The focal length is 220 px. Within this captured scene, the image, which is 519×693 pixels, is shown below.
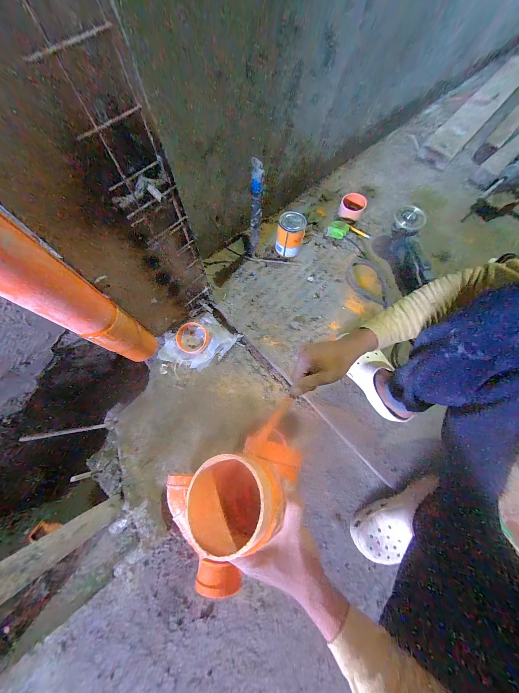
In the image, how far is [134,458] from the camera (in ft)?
1.87

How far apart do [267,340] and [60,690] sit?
33.31 inches

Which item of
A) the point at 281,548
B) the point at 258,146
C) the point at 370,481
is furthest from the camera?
the point at 370,481

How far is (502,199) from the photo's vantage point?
2.578ft

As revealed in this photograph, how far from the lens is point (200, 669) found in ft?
1.48

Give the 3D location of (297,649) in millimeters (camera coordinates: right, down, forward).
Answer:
(80, 634, 466)

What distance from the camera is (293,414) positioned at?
0.61 m

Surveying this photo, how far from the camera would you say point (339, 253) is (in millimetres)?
730

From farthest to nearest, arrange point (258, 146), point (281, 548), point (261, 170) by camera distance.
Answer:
point (261, 170) > point (258, 146) > point (281, 548)

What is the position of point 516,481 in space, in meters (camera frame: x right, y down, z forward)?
(0.255, 0.134, 0.221)

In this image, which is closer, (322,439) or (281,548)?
(281,548)

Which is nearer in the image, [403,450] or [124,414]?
[403,450]

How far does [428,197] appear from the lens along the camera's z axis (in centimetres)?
85.4

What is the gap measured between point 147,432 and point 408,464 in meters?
0.66

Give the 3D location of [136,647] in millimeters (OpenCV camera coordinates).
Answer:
(-254, 621, 460)

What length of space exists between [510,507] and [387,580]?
46.2 cm

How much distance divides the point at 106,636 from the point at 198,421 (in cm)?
45.8

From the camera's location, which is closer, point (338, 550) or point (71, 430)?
point (338, 550)

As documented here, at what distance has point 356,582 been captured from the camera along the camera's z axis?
498 mm

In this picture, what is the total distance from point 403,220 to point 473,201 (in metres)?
0.40

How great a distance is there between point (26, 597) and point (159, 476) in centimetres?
38.5

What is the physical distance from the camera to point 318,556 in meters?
0.51

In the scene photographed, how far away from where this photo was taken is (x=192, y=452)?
574 millimetres
